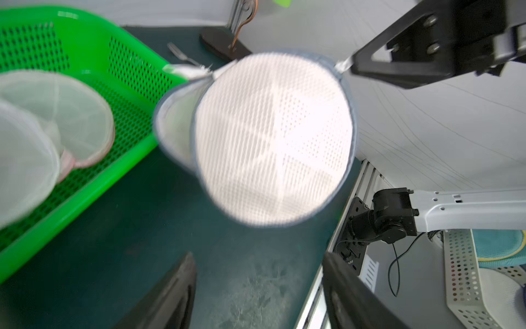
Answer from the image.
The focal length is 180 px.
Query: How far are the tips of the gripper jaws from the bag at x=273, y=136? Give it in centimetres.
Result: 8.2
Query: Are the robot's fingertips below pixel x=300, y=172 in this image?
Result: yes
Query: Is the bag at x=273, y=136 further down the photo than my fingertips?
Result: no
